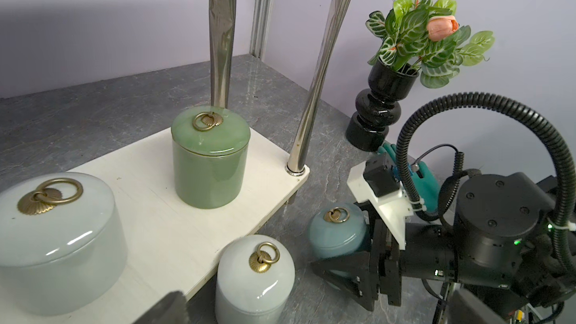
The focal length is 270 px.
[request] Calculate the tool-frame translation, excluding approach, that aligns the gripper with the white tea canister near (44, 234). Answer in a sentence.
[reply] To center the white tea canister near (44, 234) on the tool axis, the gripper moves 171 mm to the left and 32 mm down.
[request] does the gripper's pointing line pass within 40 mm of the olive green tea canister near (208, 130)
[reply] No.
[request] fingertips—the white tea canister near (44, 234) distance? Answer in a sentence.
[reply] Distance from the claw tips to the white tea canister near (44, 234) is estimated at 187 mm.
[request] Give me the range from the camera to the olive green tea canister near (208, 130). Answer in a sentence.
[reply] The olive green tea canister near (208, 130) has a depth from the camera of 273 mm.
